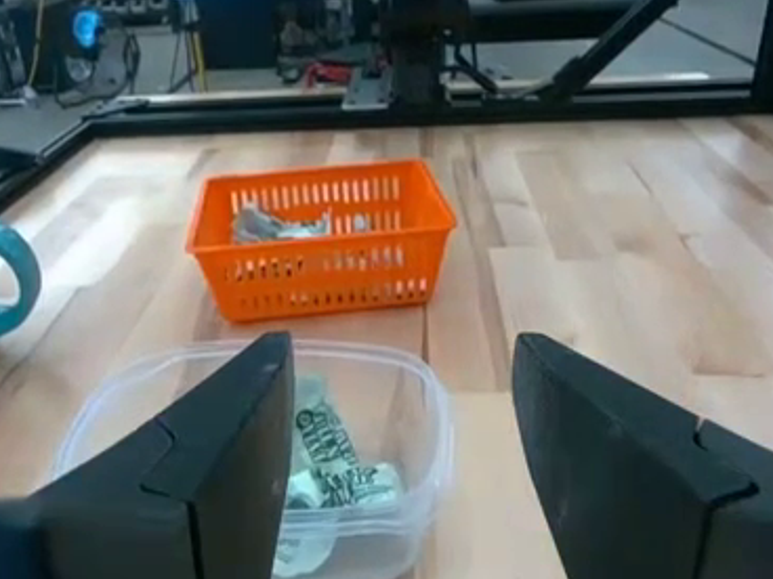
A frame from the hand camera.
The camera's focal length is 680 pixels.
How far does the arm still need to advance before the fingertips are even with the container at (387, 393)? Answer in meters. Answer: The container at (387, 393): 0.186 m.
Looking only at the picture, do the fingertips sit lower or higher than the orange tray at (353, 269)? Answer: The fingertips are lower in the picture.
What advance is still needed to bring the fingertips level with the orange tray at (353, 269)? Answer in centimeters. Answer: Looks like 26.9 cm.
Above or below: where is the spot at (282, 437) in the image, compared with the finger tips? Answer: In the image, the spot at (282, 437) is below the finger tips.
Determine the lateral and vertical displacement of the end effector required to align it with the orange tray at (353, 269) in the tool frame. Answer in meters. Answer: You'd move 0.005 m to the left and 0.093 m down.
